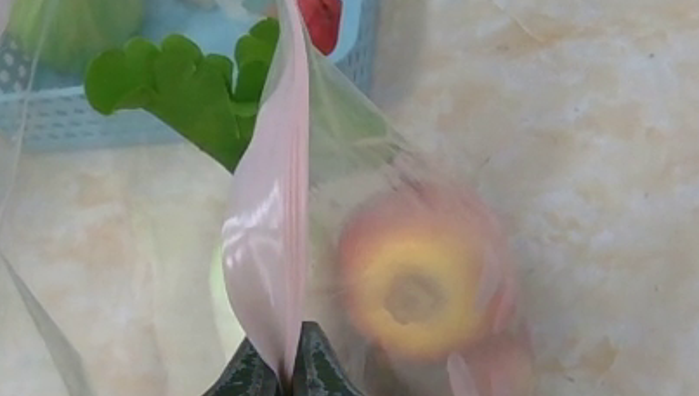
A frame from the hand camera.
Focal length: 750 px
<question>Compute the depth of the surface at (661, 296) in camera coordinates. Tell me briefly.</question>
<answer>394 millimeters from the camera.</answer>
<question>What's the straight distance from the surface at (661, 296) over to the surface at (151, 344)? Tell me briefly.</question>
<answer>Roughly 295 millimeters in a straight line.</answer>
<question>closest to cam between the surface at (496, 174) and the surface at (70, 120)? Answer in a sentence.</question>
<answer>The surface at (496, 174) is nearer the lens.</answer>
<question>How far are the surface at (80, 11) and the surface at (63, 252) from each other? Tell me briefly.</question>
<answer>Somewhere around 167 millimeters.</answer>
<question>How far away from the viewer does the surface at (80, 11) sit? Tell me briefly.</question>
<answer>Depth: 512 millimeters.</answer>
